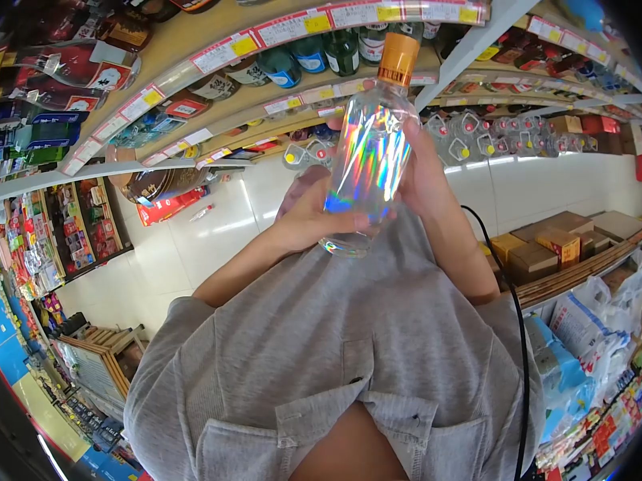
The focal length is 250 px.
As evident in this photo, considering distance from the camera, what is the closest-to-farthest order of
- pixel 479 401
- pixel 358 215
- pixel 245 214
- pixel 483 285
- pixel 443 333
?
pixel 479 401 < pixel 443 333 < pixel 358 215 < pixel 483 285 < pixel 245 214

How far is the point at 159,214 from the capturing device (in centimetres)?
137.9

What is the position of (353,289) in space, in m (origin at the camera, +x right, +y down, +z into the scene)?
(0.038, 0.055, 0.279)

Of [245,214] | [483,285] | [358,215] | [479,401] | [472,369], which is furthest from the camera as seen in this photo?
[245,214]

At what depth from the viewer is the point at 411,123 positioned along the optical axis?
19.1 cm

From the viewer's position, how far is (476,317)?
0.232 metres

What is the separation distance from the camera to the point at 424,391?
16.2 cm

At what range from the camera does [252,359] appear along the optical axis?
0.625ft

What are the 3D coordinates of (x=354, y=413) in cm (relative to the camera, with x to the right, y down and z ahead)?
(2.8, 13.0, 15.3)

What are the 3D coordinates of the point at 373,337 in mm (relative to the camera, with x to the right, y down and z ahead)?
(48, 86, 207)

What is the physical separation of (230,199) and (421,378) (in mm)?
1647

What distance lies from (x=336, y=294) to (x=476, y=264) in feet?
0.682

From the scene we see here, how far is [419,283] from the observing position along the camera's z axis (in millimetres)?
275

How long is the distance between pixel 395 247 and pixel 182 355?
300mm

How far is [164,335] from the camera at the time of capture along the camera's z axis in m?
0.243

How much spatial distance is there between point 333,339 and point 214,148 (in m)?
0.905

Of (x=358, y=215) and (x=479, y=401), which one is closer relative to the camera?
(x=479, y=401)

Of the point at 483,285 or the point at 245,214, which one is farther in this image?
the point at 245,214

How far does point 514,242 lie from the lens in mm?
1203

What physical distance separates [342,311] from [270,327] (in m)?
0.073

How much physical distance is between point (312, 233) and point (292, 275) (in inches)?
2.14

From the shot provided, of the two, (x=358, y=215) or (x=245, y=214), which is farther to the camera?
(x=245, y=214)

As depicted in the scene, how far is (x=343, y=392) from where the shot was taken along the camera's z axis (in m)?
0.151
